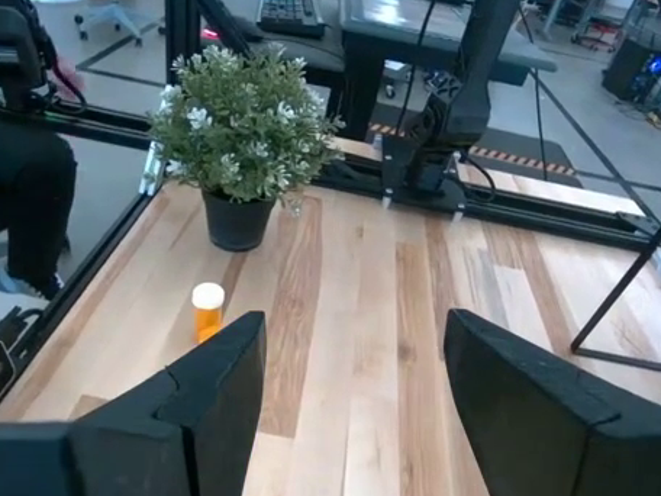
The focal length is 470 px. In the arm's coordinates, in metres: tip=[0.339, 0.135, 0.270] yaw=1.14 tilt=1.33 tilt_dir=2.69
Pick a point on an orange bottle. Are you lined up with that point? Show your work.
Orange bottle: pixel (208, 309)
Spot straight below the gripper: below the picture
Gap right in the picture ≈ -0.078 m
Gap up in the picture ≈ 0.228 m
Picture right, in the arm's axes = (cos(yaw), sin(yaw)) = (cos(1.14), sin(1.14)) = (0.418, 0.909)
Picture up, in the arm's axes = (-sin(yaw), cos(yaw)) = (-0.909, 0.418)
Move = gap right · picture right + gap up · picture up = -0.078 · (0.418, 0.909) + 0.228 · (-0.909, 0.418) = (-0.240, 0.024) m
New position = tip + move = (0.339, 0.135) + (-0.240, 0.024) = (0.099, 0.159) m
Distance to move = √((-0.240)² + 0.024²) = 0.241 m
Lined up (within 0.02 m)? 0.241 ≥ 0.02, so no
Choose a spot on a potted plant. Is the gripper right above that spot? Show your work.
Potted plant: pixel (238, 132)
Spot straight below the gripper: below the picture
Gap right in the picture ≈ -0.072 m
Gap up in the picture ≈ 0.346 m
Picture right, in the arm's axes = (cos(yaw), sin(yaw)) = (cos(1.14), sin(1.14)) = (0.418, 0.909)
Picture up, in the arm's axes = (-sin(yaw), cos(yaw)) = (-0.909, 0.418)
Move = gap right · picture right + gap up · picture up = -0.072 · (0.418, 0.909) + 0.346 · (-0.909, 0.418) = (-0.345, 0.079) m
New position = tip + move = (0.339, 0.135) + (-0.345, 0.079) = (-0.006, 0.214) m
Distance to move = √((-0.345)² + 0.079²) = 0.354 m
Lined up (within 0.02 m)? 0.354 ≥ 0.02, so no
